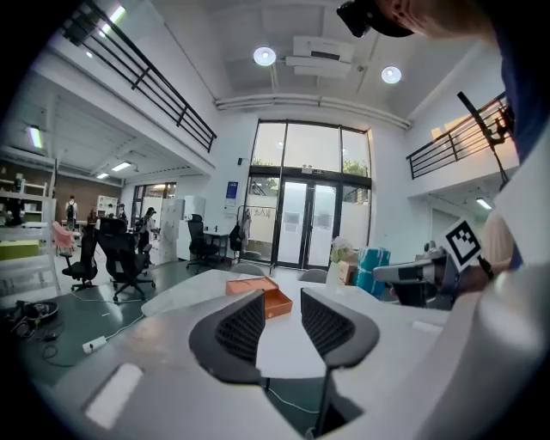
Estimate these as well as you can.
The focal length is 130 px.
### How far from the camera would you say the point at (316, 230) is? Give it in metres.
Around 3.174 m.

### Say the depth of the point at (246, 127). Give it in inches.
Around 123.9 in.

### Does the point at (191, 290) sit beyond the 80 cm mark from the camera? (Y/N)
N.

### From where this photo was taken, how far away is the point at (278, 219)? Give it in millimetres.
Around 3262 mm.

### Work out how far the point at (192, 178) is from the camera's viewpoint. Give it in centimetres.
Around 323.8 cm.

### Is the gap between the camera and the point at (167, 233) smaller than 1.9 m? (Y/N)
N.

